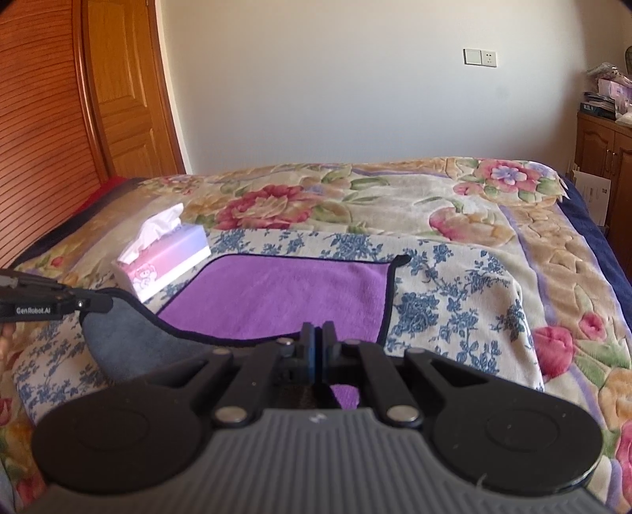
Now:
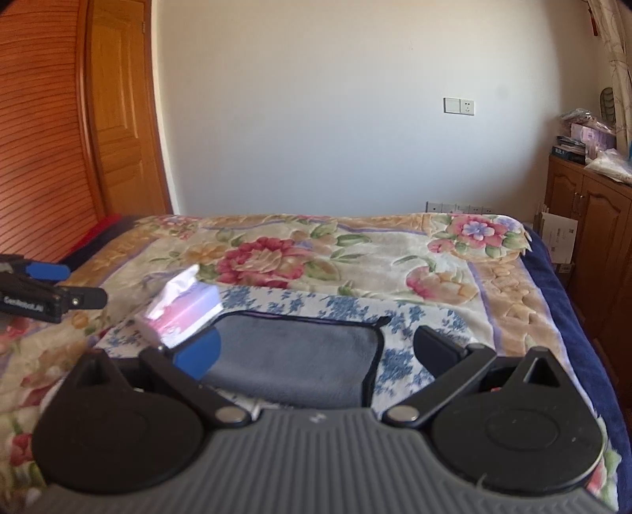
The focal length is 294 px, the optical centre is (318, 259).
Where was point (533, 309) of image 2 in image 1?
[579, 257]
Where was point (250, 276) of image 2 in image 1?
[250, 221]
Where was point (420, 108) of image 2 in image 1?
[439, 59]
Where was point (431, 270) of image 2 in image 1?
[458, 211]
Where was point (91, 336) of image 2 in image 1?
hidden
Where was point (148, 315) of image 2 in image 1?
[121, 258]
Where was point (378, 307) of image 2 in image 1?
[394, 245]
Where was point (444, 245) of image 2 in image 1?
[472, 188]
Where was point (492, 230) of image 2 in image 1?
[524, 175]
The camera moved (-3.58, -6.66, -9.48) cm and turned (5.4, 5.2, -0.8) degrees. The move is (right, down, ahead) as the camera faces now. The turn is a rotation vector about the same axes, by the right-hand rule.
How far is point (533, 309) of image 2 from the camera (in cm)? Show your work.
Match in image 1: (579, 257)
Lens distortion: too large to triangulate
Depth by eye ≈ 47.8 cm
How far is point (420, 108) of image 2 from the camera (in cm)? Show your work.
Match in image 1: (439, 59)
Lens distortion: too large to triangulate
Depth by eye ≈ 132.9 cm
